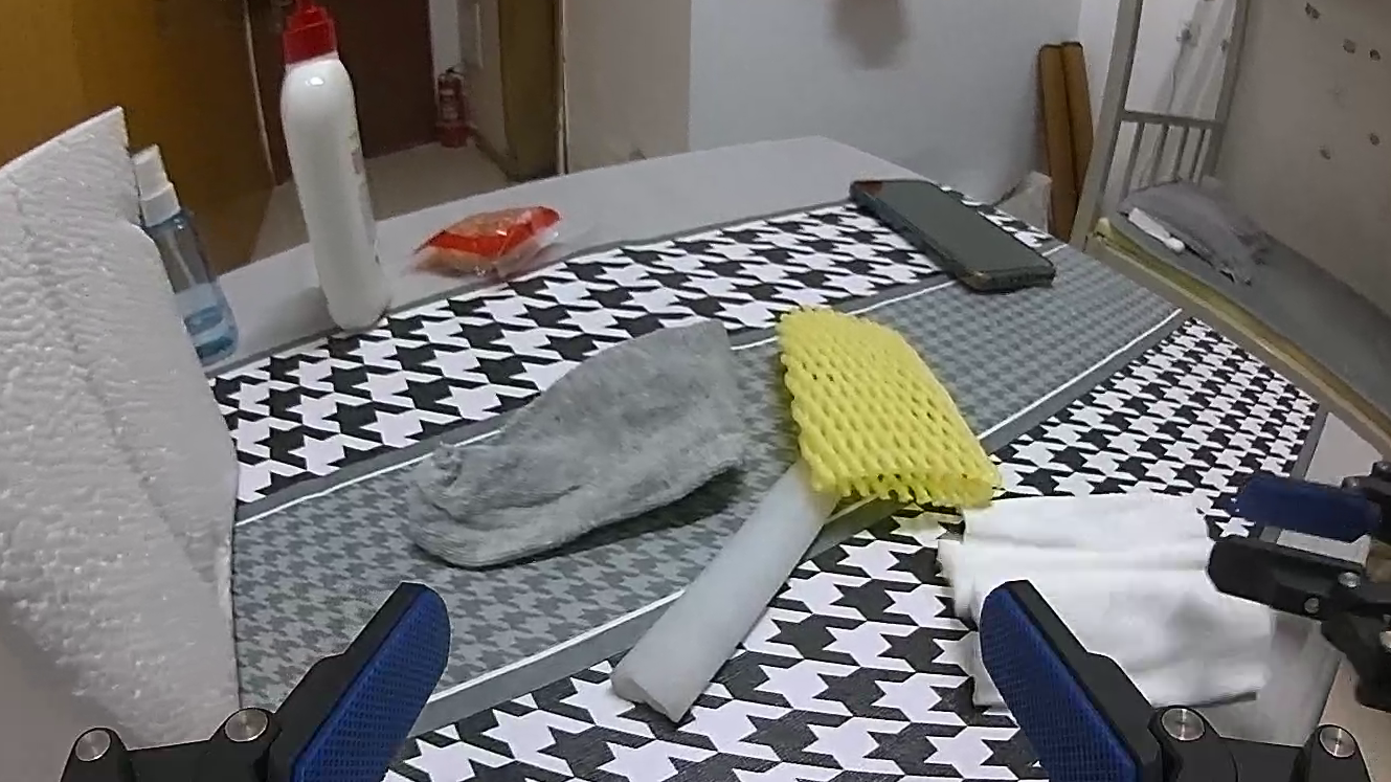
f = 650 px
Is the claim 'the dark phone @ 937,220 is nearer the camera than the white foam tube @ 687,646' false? Yes
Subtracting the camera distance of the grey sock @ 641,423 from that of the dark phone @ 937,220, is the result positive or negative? Positive
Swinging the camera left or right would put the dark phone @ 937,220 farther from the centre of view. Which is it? Left
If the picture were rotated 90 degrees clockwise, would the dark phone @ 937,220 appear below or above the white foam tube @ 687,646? Below
